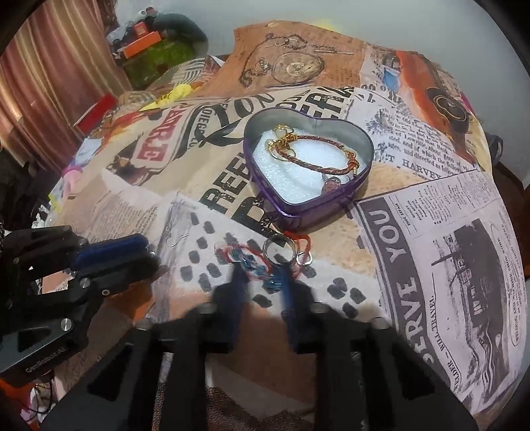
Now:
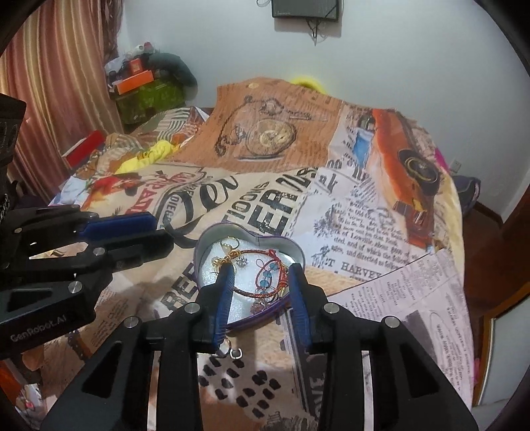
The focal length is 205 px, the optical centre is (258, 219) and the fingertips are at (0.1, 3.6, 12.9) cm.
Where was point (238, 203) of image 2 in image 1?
[281, 103]
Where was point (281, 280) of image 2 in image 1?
[350, 160]
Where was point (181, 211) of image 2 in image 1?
[215, 122]
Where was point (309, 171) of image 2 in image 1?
[346, 88]
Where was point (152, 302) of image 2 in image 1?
[189, 204]
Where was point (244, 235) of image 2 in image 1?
[299, 121]
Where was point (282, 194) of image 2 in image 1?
[328, 96]
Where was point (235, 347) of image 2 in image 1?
[302, 249]
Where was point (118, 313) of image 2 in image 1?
[145, 224]
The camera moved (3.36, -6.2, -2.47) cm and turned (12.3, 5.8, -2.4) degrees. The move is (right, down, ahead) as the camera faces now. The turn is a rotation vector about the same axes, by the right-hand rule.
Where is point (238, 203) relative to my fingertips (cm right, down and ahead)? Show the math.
Same point in image 1: (281, 103)
Lens distortion: too large to triangulate
Depth by eye ≈ 25.1 cm
Right of the camera = (x - centre x) * depth / focal length = (238 - 258) * 25.1 / 205 = -2.4 cm
Down from the camera = (y - centre y) * depth / focal length = (203 - 219) * 25.1 / 205 = -2.0 cm
Offset = (right, down, depth) - fingertips = (-2.4, -2.0, 25.1) - (0.1, 3.6, 12.9) = (-2.5, -5.6, 12.2) cm
Between the fingers? no
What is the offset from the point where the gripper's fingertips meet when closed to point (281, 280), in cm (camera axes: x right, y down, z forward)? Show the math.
Same point in image 1: (350, 160)
Lens distortion: too large to triangulate
Depth by eye ≈ 16.8 cm
Right of the camera ≈ 2.0 cm
Down from the camera ≈ 5.2 cm
Offset = (right, down, depth) - fingertips = (2.0, 5.2, 16.8) - (0.1, 3.6, 12.9) = (1.9, 1.6, 3.9) cm
Between the fingers? no
